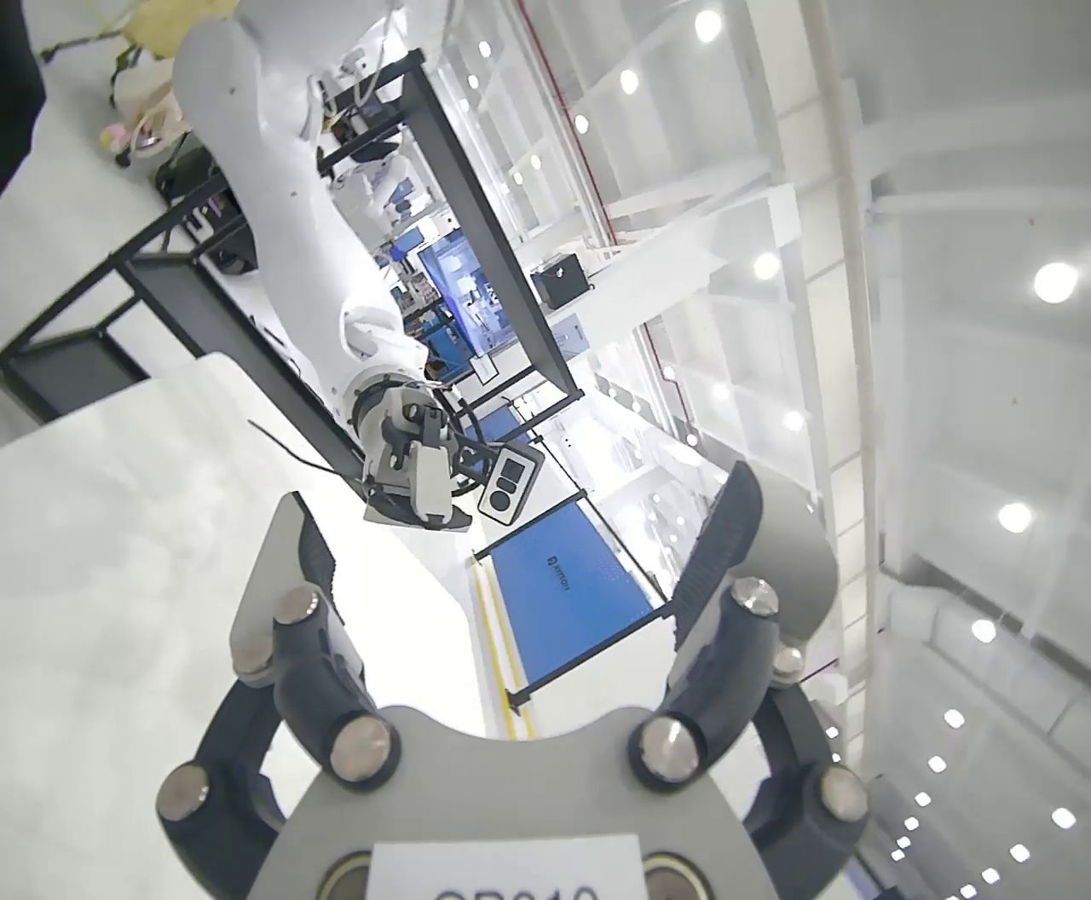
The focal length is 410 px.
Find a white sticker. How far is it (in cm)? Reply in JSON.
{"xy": [566, 867], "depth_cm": 4.9}
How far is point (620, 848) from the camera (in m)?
0.051
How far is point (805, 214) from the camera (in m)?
2.086
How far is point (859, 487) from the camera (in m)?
3.085
